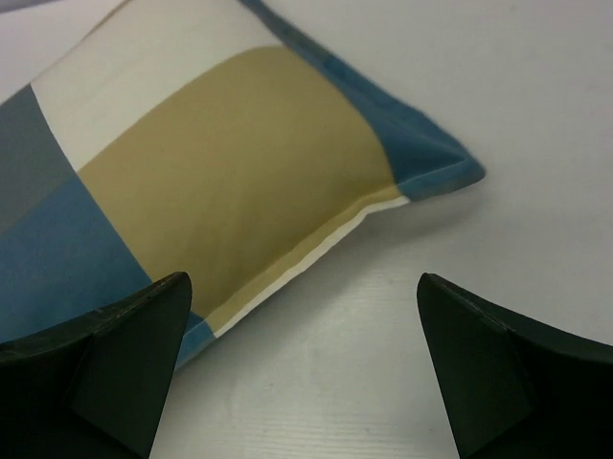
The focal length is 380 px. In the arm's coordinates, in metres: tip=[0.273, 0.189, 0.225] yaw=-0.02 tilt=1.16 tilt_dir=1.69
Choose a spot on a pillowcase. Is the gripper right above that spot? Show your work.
Pillowcase: at (198, 141)
Where the gripper would land: (371, 309)
Offset right in the picture ≈ -0.096 m
Offset up in the picture ≈ 0.108 m
Picture right, in the arm's axes = (cos(yaw), sin(yaw)) = (cos(-0.02), sin(-0.02)) = (1.000, -0.020)
Picture up, in the arm's axes = (-sin(yaw), cos(yaw)) = (0.020, 1.000)
Move = offset right × picture right + offset up × picture up = -0.096 × (1.000, -0.020) + 0.108 × (0.020, 1.000) = (-0.094, 0.110) m
New position = tip + move = (0.273, 0.189) + (-0.094, 0.110) = (0.179, 0.299) m
Length of the move = √((-0.094)² + 0.110²) = 0.145 m
Lined up (within 0.02 m)? 0.145 ≥ 0.02, so no
